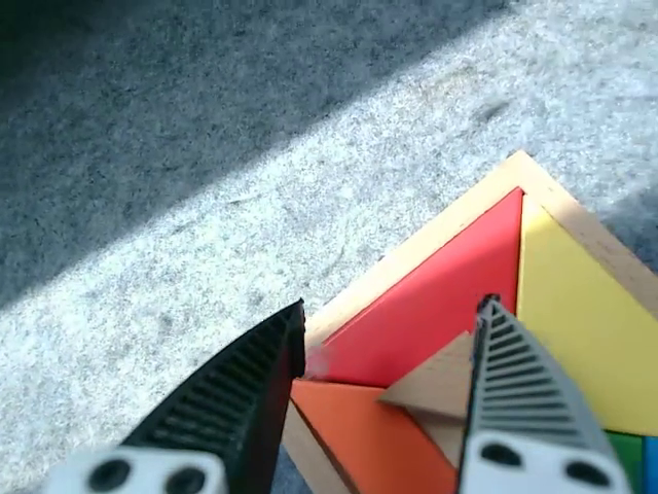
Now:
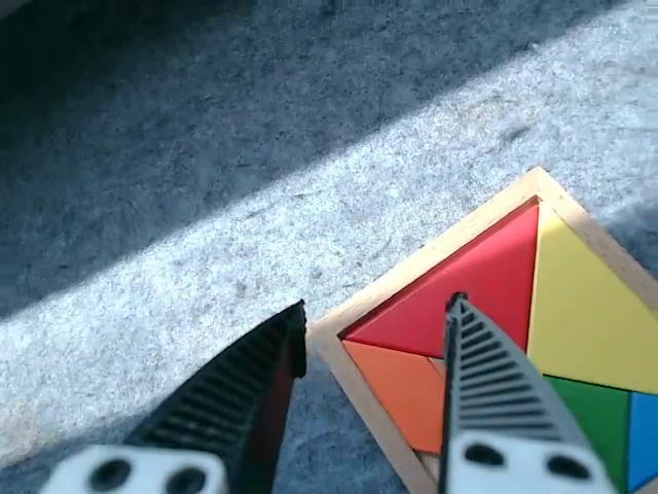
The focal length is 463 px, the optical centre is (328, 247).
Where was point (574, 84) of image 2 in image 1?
[561, 47]
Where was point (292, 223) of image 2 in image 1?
[226, 238]
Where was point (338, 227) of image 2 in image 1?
[281, 240]
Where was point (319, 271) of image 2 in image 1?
[259, 295]
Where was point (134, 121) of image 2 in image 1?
[44, 124]
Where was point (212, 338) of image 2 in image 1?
[132, 387]
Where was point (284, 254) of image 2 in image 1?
[217, 277]
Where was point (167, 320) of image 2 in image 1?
[79, 368]
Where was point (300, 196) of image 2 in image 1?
[236, 202]
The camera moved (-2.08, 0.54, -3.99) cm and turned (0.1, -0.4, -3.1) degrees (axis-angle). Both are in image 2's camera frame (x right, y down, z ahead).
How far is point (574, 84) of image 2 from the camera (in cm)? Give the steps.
Same point in image 1: (561, 47)
Lens distortion: small
Without the rotation = (561, 47) rotated by (-0.1, 0.4, 3.1) degrees = (575, 60)
Shift in y = 60 - 84 = -24 px
Pixels from centre = 60 - 247 = -187 px
Depth = (focal length * move down - pixels from centre * move ahead) / shift = (463 * 0.54 - (-187) * (-3.99)) / (-24) = (250.02 - 746.13) / (-24) = -496.11 / (-24) = 20.7 cm
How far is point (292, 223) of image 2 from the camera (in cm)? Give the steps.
Same point in image 1: (226, 238)
Lens distortion: small
Without the rotation = (226, 238) rotated by (-0.1, 0.4, 3.1) degrees = (230, 233)
Shift in x = 230 - 292 = -62 px
Pixels from centre = 230 - 328 = -98 px
Depth = (focal length * move right - pixels from centre * move ahead) / shift = (463 * (-2.08) - (-98) * (-3.99)) / (-62) = (-963.04 - 391.02) / (-62) = -1354.06 / (-62) = 21.8 cm
